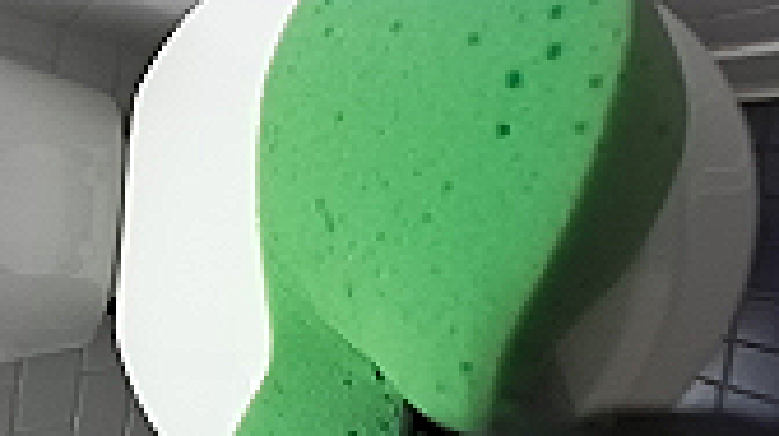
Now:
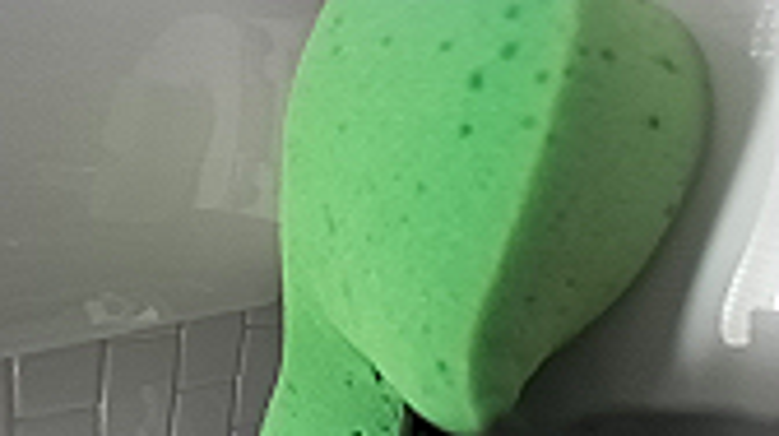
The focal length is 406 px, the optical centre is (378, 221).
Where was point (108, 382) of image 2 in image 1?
out of view
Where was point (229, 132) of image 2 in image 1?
[50, 225]
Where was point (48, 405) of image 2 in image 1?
out of view
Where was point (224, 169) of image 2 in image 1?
[46, 249]
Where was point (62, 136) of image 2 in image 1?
out of view
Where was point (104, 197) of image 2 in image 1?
out of view
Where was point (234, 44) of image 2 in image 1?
[54, 172]
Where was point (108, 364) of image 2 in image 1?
out of view
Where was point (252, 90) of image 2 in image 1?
[68, 199]
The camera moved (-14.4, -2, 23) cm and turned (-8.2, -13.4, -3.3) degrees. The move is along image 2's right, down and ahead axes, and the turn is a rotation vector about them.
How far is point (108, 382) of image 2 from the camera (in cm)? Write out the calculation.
Match in image 1: out of view, so can't triangulate
Depth ≈ 45.0 cm
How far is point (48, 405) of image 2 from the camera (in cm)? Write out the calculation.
Match in image 1: out of view, so can't triangulate
Depth ≈ 42.2 cm
